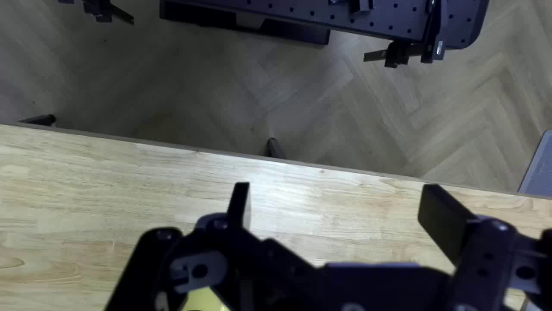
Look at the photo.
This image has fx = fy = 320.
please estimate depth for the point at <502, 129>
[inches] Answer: Approx. 55.0 inches.
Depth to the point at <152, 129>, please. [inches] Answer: Approx. 47.7 inches.
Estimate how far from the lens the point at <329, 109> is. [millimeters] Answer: Approx. 1266 millimeters.
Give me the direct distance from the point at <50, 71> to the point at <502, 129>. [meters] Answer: Approx. 1.827 meters.
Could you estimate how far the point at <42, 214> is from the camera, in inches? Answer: Approx. 21.6 inches.
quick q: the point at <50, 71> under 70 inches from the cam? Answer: Yes.
